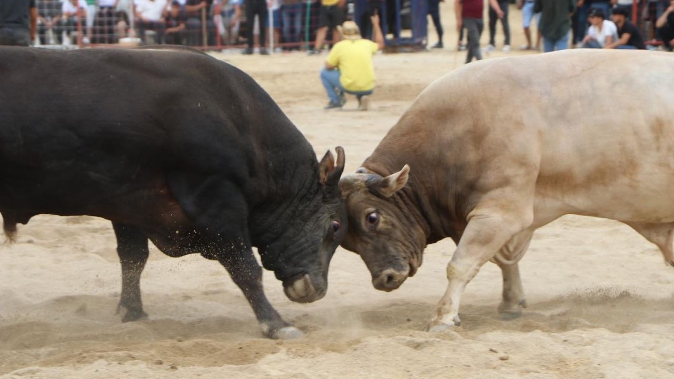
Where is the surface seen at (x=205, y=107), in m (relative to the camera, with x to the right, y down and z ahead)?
(-0.70, -0.43, 5.26)

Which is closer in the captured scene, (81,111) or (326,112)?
(81,111)

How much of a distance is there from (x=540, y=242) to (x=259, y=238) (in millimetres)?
2865

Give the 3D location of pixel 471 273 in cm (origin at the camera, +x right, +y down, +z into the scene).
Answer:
(75, 47, 554)

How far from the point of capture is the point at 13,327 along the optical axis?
18.6ft

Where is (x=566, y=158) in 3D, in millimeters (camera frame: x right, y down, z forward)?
(1277, -174, 5520)

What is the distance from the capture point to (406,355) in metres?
4.60

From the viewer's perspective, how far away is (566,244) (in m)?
7.68

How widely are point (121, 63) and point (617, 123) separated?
2.73 meters

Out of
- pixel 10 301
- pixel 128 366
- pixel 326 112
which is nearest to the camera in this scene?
pixel 128 366

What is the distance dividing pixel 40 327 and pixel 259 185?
153 centimetres

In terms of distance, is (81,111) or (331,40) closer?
(81,111)

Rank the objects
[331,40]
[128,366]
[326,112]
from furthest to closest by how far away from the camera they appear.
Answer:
[331,40] → [326,112] → [128,366]

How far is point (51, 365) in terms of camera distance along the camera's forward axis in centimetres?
457

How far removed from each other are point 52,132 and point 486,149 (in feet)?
7.67

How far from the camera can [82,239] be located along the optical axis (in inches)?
306

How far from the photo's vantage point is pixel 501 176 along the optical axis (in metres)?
5.51

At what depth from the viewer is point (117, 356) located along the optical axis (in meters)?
4.67

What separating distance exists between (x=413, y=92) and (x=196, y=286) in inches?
351

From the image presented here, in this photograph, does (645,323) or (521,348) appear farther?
(645,323)

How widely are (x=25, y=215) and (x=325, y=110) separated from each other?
8.65m

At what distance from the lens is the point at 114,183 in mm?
5191

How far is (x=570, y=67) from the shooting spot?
5715 millimetres
